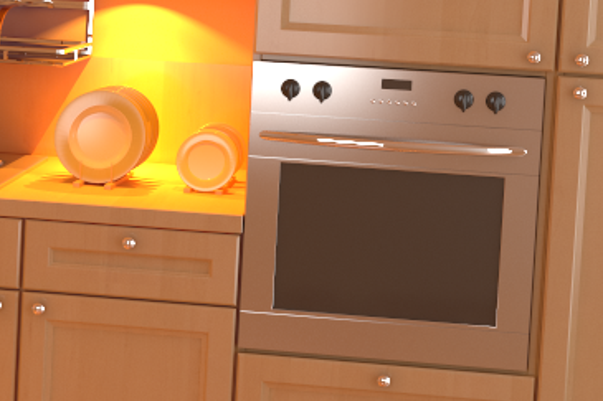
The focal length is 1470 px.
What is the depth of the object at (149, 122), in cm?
335.2
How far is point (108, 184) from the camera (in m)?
3.264
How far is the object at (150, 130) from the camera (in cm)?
332.4
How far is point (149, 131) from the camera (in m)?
3.272
